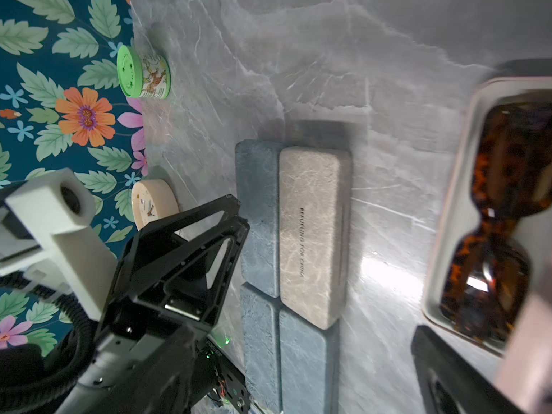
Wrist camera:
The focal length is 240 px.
From the jaws, how far left or right is the lid seen at (129, 67)? No need to be exact. Answer: left by 247 millimetres
What's the tool-frame vertical offset between the gripper's line and the lid seen at (129, 67)? No need to be exact. Answer: up by 97 millimetres
how far is the lid seen at (129, 67) in front of gripper along the direction its pointing
No need to be exact. Answer: 340 millimetres
